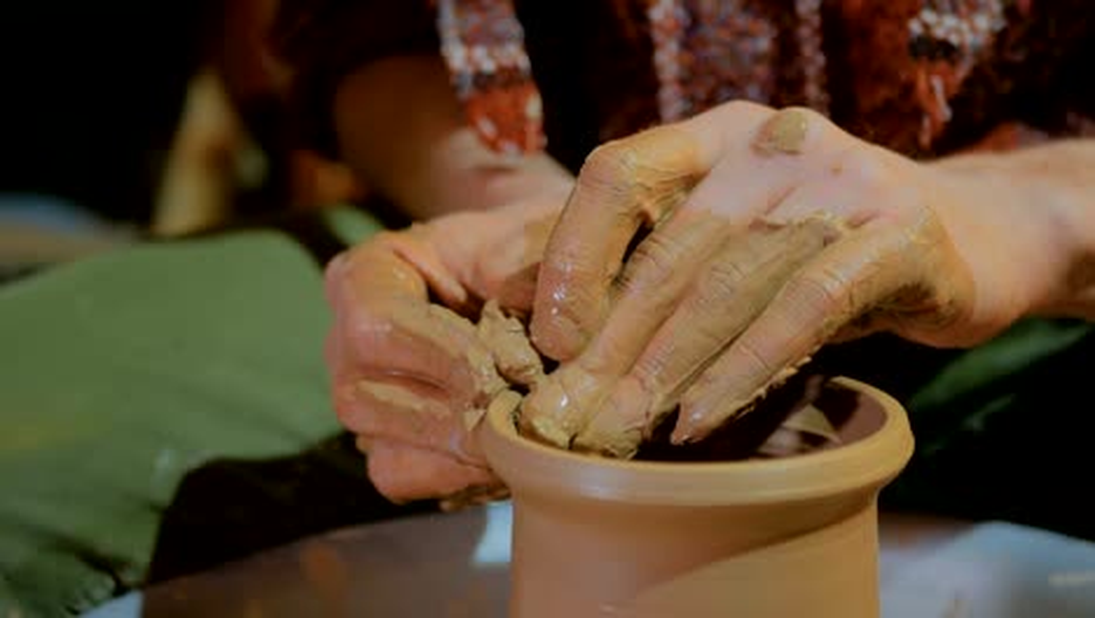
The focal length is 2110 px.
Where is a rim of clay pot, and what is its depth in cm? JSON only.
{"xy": [705, 476], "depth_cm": 67.1}
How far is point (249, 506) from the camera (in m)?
0.970
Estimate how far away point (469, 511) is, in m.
0.923
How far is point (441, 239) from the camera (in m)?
0.868
